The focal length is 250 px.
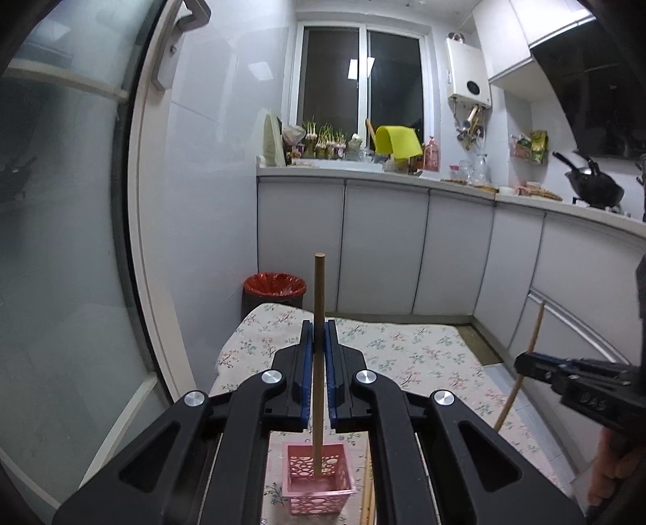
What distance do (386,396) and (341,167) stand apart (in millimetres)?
1625

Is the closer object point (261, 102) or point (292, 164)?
point (261, 102)

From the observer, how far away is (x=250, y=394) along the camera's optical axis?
0.07m

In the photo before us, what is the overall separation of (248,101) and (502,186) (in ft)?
5.06

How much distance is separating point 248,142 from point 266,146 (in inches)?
8.77

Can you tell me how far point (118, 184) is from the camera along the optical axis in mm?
195

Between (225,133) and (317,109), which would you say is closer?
(225,133)

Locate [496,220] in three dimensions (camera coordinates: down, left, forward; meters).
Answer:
(-0.236, -0.905, 1.019)

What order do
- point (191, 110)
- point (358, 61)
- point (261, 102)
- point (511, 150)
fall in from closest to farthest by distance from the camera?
1. point (191, 110)
2. point (261, 102)
3. point (511, 150)
4. point (358, 61)

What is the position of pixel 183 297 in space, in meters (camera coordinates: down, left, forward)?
(0.075, 0.334, 0.550)

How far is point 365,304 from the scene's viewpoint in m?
1.22

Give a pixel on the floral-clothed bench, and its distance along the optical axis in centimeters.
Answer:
(424, 355), 54.2 centimeters

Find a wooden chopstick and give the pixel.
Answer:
(319, 343)

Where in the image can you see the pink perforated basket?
[319, 481]

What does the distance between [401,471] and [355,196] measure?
3.592ft

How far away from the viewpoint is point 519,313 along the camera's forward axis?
2.662ft

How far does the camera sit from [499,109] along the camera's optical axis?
3.595 feet

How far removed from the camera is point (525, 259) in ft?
2.60

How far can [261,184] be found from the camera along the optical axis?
1.07 metres

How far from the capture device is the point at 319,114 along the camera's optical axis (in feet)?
5.11
